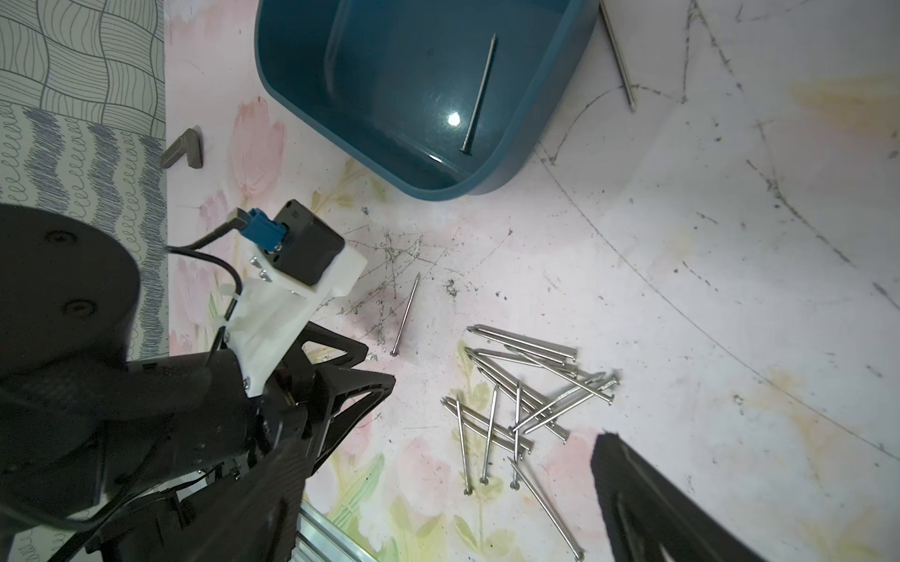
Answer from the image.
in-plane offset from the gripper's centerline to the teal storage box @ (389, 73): 2.0 inches to the left and 4.4 inches up
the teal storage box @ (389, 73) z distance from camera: 10.4 inches
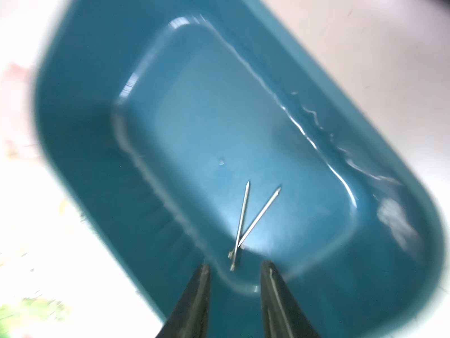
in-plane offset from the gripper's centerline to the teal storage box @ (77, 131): 5.1 inches to the left and 1.6 inches up
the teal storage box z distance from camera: 6.1 inches
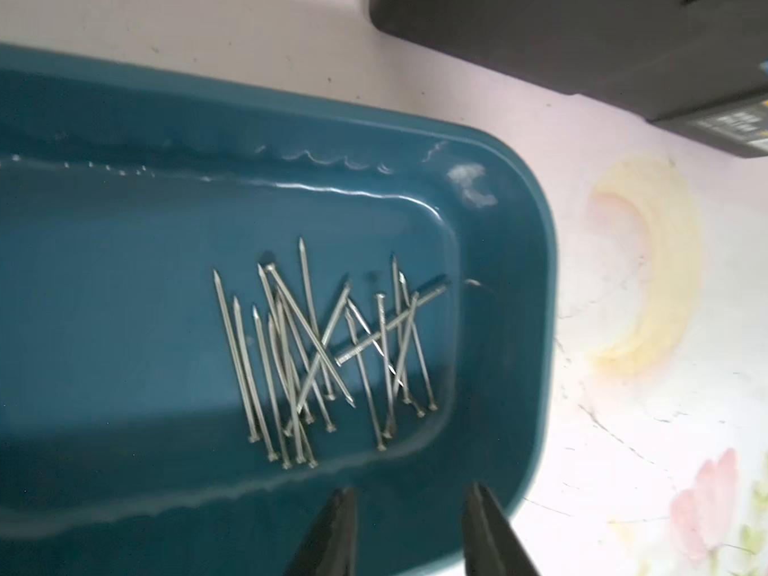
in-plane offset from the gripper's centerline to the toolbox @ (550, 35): 2.4 inches to the right and 4.2 inches up
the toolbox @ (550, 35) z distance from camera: 6.4 inches
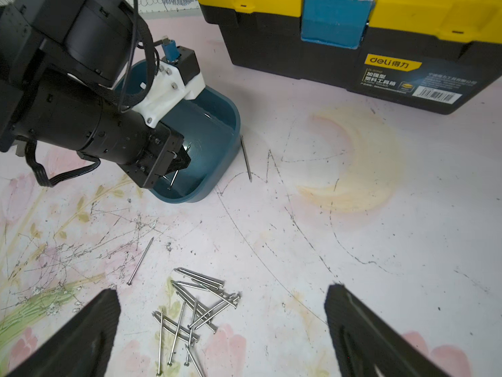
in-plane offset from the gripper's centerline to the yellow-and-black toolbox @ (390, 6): 5.9 inches to the right and 4.7 inches up
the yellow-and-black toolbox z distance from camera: 8.0 inches
